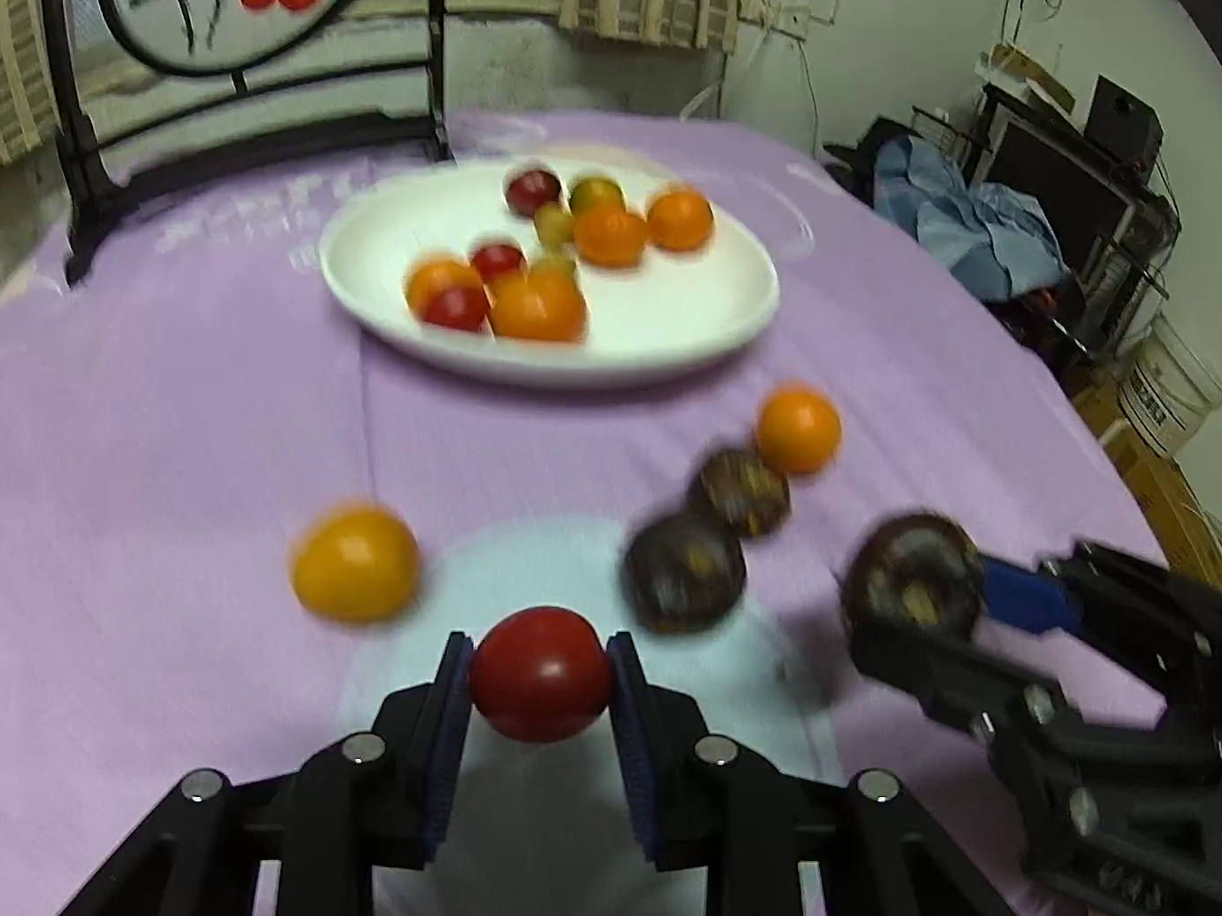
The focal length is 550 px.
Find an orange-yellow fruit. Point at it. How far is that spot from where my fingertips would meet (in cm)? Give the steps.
Where the fingertips would meet: pixel (535, 650), depth: about 13.1 cm
Orange-yellow fruit: pixel (357, 566), depth: about 15.3 cm
Forward = object depth - fingertip depth = 15.3 - 13.1 = 2.2 cm
Right of the fingertips: about -5.2 cm
Down from the fingertips: about -1.8 cm
Straight-line distance = sqrt(forward^2 + right^2 + down^2) = sqrt(2.2^2 + (-5.2)^2 + (-1.8)^2) = 5.9 cm
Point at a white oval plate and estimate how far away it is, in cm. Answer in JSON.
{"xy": [677, 314], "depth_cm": 28.0}
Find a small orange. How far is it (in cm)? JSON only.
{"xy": [800, 430], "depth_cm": 20.3}
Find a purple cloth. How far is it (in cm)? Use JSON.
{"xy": [135, 515], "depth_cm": 18.5}
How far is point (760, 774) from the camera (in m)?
0.07
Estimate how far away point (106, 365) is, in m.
0.24
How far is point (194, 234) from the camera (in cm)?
33.1
